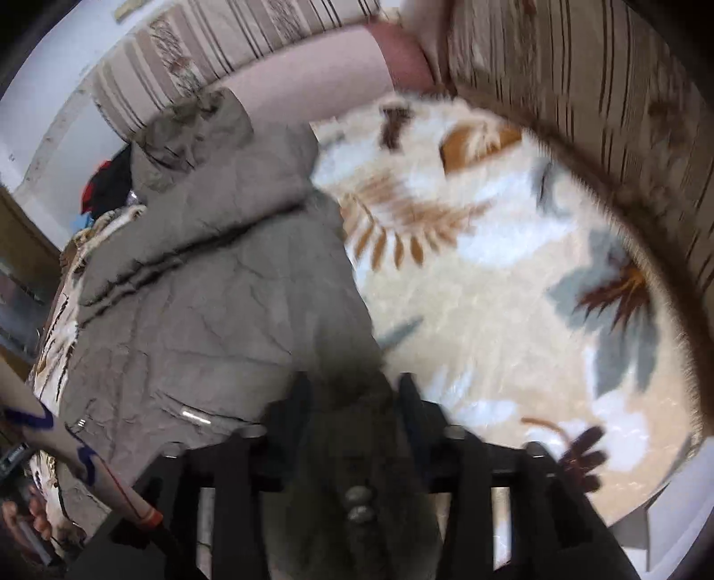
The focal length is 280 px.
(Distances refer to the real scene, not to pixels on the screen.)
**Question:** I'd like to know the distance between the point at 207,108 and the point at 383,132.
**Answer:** They're about 38.7 cm apart.

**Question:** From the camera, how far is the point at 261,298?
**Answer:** Looks like 19.9 cm.

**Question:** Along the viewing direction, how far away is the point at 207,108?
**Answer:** 40.1 cm from the camera.

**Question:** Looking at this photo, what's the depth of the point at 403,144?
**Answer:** Looks like 32.0 cm.

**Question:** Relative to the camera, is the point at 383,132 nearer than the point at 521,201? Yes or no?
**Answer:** no

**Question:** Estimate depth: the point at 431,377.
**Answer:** Somewhere near 16.0 cm.

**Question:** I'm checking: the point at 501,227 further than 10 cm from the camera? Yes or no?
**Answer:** yes

